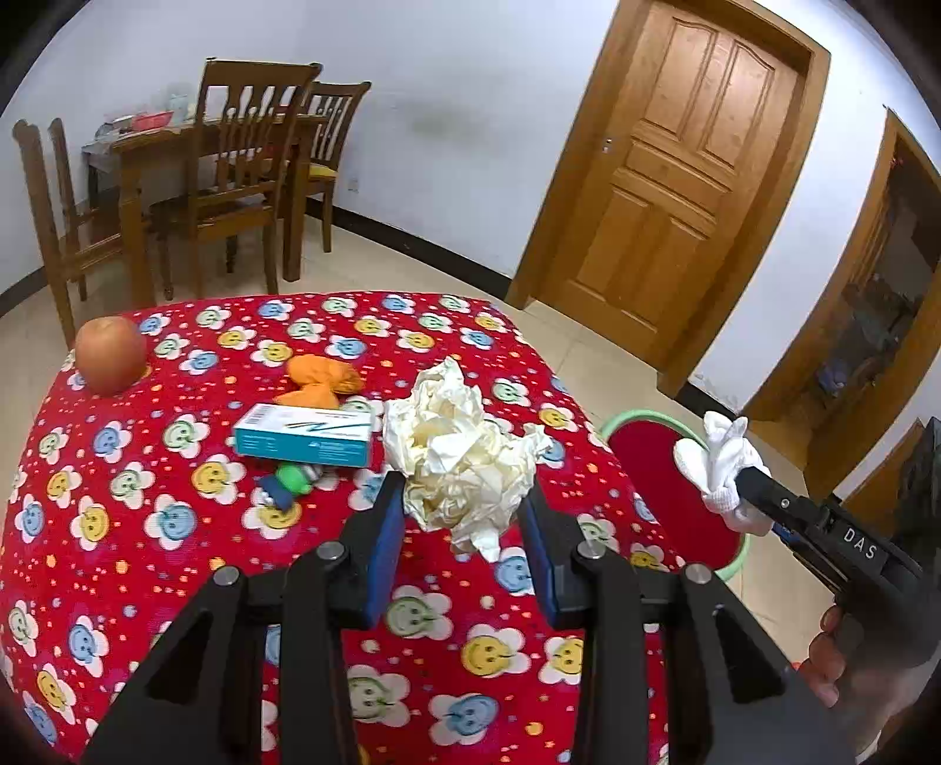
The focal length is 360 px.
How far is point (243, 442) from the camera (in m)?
0.194
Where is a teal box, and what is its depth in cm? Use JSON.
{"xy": [306, 436], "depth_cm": 20.1}
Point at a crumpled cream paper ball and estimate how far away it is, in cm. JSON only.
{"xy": [459, 453], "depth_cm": 9.7}
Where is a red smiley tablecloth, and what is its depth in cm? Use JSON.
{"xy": [177, 530], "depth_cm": 15.9}
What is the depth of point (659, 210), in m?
1.386
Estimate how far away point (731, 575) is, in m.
0.269
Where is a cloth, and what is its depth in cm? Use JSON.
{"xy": [721, 465], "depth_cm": 16.2}
